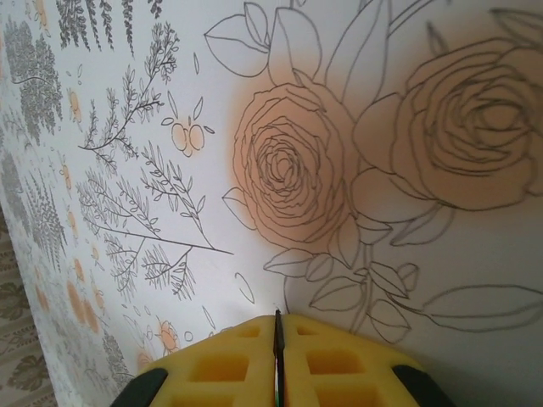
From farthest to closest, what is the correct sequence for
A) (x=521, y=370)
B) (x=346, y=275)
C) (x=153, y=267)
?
(x=153, y=267)
(x=346, y=275)
(x=521, y=370)

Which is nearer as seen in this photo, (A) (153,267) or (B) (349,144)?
(B) (349,144)

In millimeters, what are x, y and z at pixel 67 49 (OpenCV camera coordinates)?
(-106, -79, 168)

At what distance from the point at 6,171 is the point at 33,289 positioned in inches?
7.20

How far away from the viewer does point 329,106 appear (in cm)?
6.9

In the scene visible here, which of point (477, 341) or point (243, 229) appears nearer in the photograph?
point (477, 341)

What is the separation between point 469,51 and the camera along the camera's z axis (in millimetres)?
50

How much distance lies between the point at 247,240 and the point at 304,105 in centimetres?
4.3

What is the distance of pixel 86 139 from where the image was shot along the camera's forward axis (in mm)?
178

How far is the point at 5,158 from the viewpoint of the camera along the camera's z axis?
388 millimetres

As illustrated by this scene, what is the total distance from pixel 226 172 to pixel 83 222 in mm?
165

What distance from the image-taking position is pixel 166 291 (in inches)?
5.79

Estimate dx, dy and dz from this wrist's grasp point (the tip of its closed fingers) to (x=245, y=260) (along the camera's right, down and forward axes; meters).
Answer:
(-0.010, -0.018, 0.008)

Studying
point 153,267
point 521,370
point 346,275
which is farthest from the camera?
point 153,267

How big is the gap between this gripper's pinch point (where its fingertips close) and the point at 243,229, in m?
0.03

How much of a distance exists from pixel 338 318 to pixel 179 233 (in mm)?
72

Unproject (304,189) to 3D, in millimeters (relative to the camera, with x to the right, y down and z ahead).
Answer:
(7, -3, 79)

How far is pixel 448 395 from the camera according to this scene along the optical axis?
0.07 m

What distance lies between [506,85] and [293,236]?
5.3cm

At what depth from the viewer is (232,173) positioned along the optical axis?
9.6 cm

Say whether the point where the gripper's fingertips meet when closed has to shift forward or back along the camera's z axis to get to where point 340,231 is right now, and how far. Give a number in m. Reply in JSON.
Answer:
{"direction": "back", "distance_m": 0.019}

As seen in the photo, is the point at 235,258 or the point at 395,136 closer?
the point at 395,136

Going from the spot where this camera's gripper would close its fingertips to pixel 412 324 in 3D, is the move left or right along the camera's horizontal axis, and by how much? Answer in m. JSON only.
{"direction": "right", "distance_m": 0.027}

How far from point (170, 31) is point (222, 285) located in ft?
0.27

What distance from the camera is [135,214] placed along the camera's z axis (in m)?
0.15

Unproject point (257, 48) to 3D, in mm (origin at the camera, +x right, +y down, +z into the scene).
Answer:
(-4, -37, 79)

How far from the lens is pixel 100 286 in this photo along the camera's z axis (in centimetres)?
22.1
